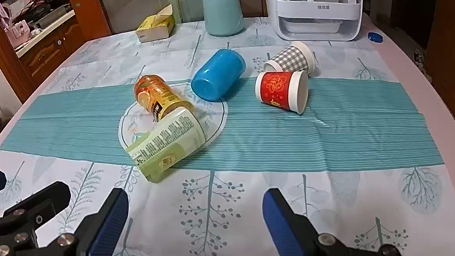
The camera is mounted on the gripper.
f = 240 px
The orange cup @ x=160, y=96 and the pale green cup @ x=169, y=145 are 10.1 cm apart.
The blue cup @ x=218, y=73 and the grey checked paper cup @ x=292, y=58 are 14.0 cm apart.
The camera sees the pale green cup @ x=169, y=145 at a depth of 30.8 cm.
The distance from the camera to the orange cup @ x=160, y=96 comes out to 37.5 cm.
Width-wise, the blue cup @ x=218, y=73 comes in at 6.5 cm.
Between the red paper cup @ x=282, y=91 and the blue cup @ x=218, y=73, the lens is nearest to the red paper cup.
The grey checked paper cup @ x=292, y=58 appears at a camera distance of 39.4 cm.
